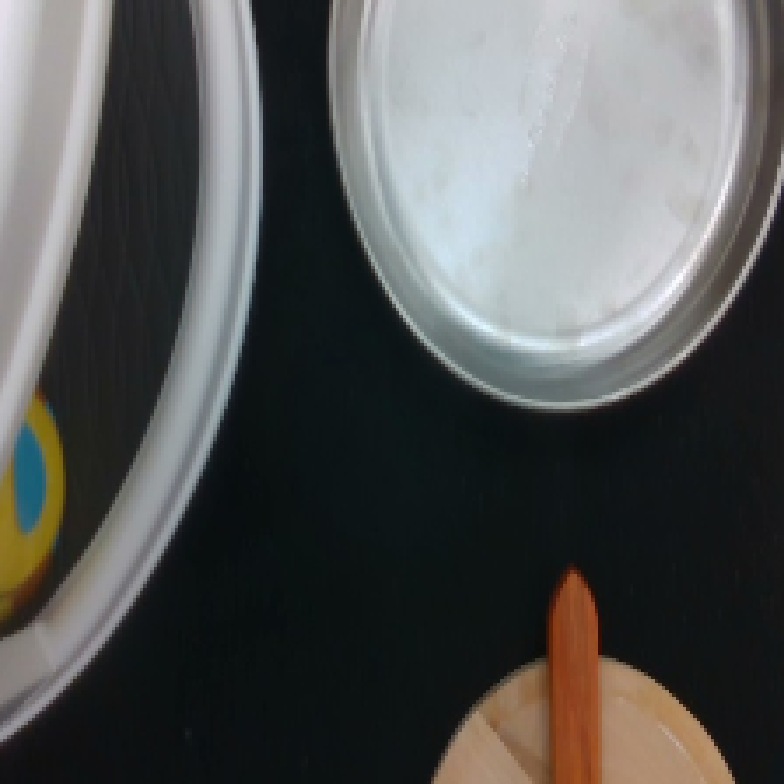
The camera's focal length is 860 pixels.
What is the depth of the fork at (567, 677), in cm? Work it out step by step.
True span ≈ 1.6 cm
Opposite edges: (551, 677), (596, 677)
Span in the image = 596 - 551 = 45 px
Distance from the camera = focal length × true span / span in the image = 860 × 1.6 / 45 = 30.6 cm
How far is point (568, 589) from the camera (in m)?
0.31
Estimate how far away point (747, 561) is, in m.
0.32
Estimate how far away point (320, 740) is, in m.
0.32
